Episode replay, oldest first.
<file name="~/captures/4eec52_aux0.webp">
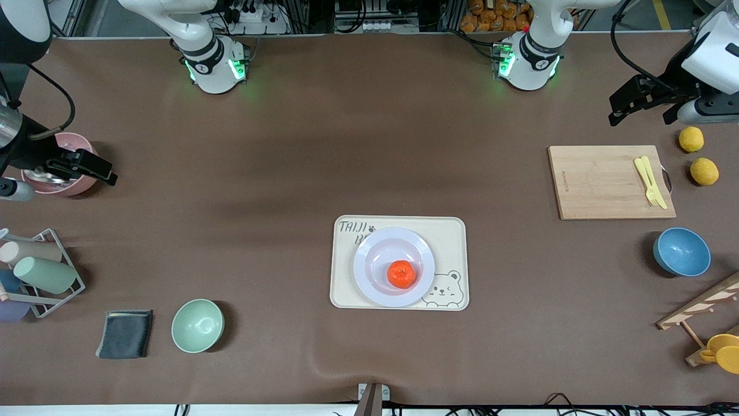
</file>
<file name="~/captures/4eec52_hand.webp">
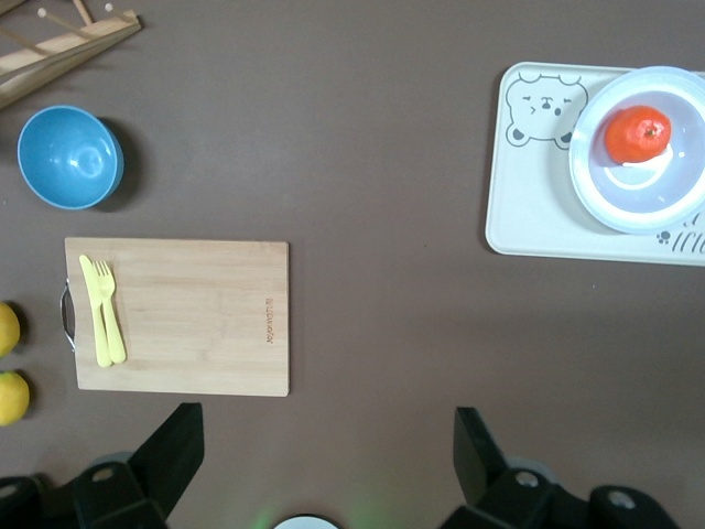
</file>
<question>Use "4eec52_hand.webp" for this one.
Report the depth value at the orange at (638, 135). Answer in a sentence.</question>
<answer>The distance from the camera to the orange at (638, 135) is 543 mm.</answer>
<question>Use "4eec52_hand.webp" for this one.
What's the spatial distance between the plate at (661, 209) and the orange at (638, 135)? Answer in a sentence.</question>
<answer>The straight-line distance between the plate at (661, 209) and the orange at (638, 135) is 135 mm.</answer>
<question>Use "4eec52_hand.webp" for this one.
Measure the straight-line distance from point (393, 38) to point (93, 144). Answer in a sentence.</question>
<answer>A string stretched from point (393, 38) to point (93, 144) would measure 447 mm.</answer>
